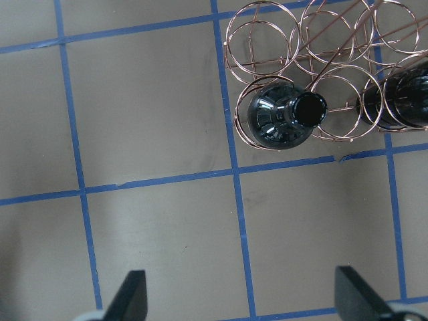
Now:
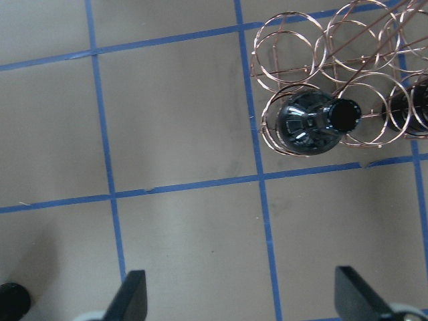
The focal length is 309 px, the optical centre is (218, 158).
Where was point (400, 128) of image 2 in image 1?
[373, 121]
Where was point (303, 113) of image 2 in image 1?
[272, 106]
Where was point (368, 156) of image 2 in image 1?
[342, 150]
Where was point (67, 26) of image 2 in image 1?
[32, 12]
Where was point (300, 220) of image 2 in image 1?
[275, 214]
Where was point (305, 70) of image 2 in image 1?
[280, 62]
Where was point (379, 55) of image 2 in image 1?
[354, 47]
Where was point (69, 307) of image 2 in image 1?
[38, 306]
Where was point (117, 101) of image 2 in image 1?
[86, 92]
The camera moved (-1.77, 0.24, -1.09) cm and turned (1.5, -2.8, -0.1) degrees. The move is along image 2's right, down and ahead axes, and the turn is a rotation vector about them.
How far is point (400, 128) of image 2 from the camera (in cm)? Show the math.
Match in image 1: (373, 121)
Lens distortion: small
Corrected for the turn = (373, 121) rotated by (-1.5, 2.8, 0.1) degrees = (392, 129)
Parallax in x = 392 − 400 = -8 px, too small to triangulate
Depth by eye ≈ 42.1 cm
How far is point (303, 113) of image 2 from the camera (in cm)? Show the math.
Match in image 1: (272, 106)
Lens distortion: small
Corrected for the turn = (272, 106) rotated by (-1.5, 2.8, 0.1) degrees = (288, 114)
Parallax in x = 288 − 303 = -15 px
Pixels from centre = 288 − 218 = 70 px
Depth = (focal length × move right − pixels from centre × move ahead) ÷ parallax = (309 × (-1.77) − 70 × (-1.09)) ÷ (-15) = (-546.93 − (-76.3)) ÷ (-15) = -470.63 ÷ (-15) = 31.4 cm
